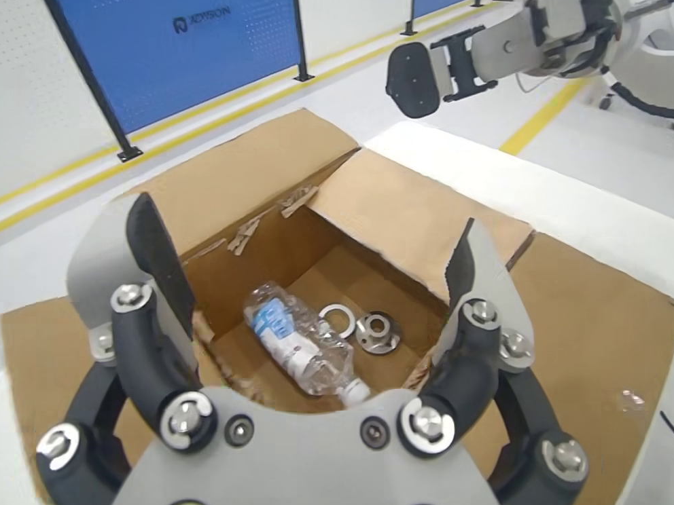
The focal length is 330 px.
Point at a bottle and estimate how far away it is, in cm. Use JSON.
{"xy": [301, 342], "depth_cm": 36.2}
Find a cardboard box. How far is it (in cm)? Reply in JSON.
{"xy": [289, 203], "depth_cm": 40.8}
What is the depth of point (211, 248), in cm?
35.5
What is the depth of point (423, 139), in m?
0.732
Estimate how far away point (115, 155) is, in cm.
200.0
